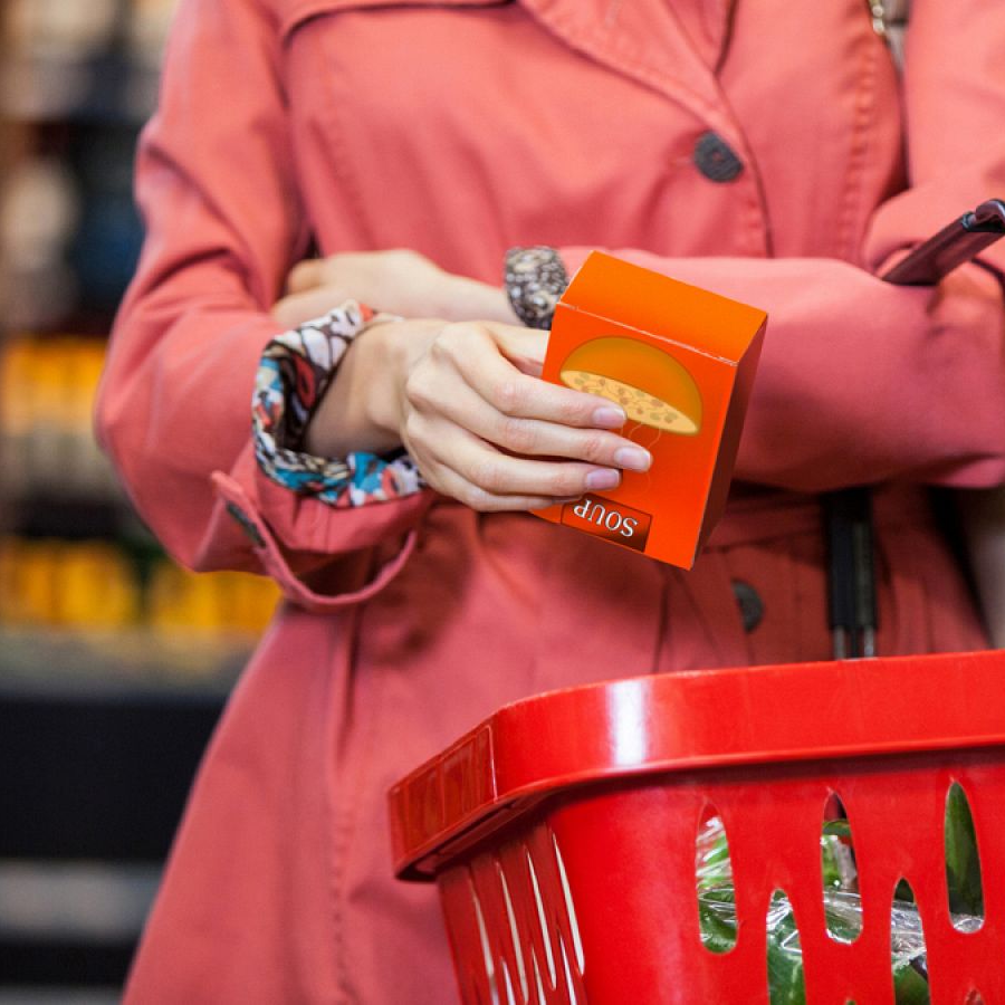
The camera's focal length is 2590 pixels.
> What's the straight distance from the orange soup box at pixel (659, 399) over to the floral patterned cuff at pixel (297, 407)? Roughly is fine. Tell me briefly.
Best guess: 220 mm.
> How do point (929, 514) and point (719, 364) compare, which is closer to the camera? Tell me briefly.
Point (719, 364) is closer.
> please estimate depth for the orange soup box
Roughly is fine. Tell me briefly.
The camera is 976 mm from the orange soup box.
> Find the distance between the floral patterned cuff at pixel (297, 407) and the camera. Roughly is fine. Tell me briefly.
1117 mm.
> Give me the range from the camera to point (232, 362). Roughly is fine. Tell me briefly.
Its depth is about 1148 mm.
